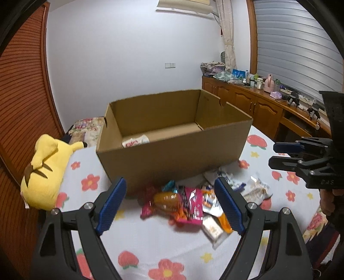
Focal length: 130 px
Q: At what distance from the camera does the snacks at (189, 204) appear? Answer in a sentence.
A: The estimated depth of the snacks at (189, 204) from the camera is 8.5 inches.
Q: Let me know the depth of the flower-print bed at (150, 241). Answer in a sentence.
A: The depth of the flower-print bed at (150, 241) is 6.8 inches.
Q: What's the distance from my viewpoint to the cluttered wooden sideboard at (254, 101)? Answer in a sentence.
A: The camera is separated from the cluttered wooden sideboard at (254, 101) by 48.9 inches.
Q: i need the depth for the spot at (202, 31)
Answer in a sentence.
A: The distance between the lens and the spot at (202, 31) is 63.1 inches.
